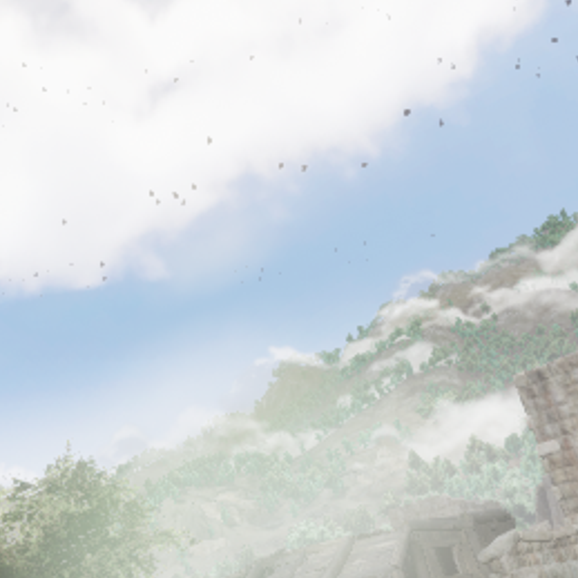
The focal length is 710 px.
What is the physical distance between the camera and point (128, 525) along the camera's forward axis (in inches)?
634

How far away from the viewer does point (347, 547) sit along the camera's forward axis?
2726 cm

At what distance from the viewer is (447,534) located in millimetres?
26402

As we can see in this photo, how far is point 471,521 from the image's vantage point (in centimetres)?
2607

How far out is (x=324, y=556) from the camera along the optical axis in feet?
91.5

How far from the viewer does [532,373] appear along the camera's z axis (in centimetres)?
2230
